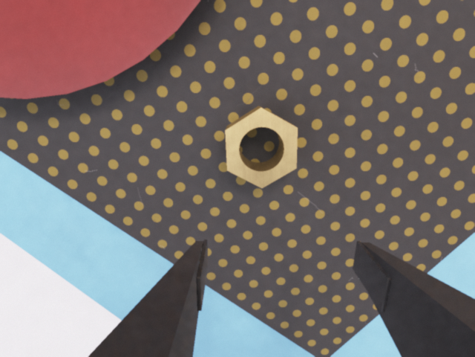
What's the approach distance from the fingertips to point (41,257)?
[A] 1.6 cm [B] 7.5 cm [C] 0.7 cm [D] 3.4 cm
B
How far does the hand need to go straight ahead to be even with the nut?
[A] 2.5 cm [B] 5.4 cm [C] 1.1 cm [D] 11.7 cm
B
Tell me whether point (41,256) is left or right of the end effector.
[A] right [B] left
B
